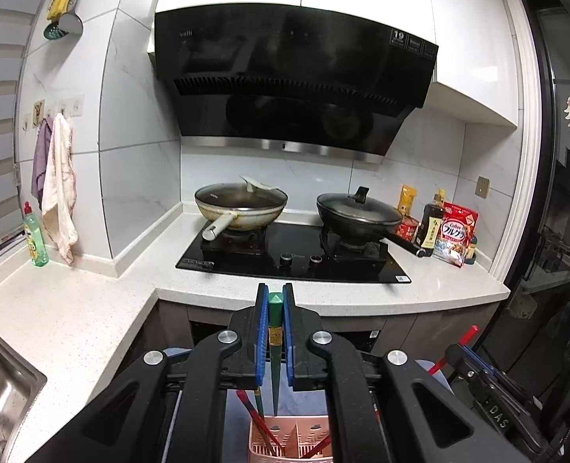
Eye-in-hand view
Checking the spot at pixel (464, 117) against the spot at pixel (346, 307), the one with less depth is the spot at pixel (346, 307).
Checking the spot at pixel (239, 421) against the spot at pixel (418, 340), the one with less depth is the spot at pixel (239, 421).
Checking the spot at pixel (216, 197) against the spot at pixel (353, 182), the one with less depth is the spot at pixel (216, 197).
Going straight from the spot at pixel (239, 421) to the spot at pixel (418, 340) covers 69 cm.
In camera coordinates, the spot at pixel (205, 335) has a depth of 67 cm.
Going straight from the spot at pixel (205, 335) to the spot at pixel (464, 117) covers 146 cm.
